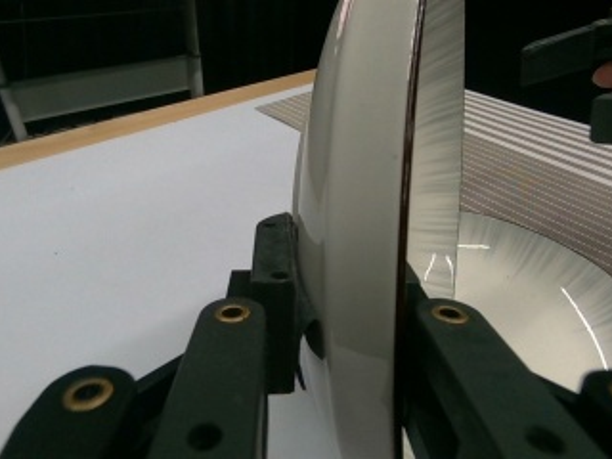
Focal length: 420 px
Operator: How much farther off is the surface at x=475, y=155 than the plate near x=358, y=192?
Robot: 378 millimeters.
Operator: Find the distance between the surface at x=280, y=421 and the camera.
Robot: 200 millimeters.
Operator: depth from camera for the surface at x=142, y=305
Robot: 253 millimeters.
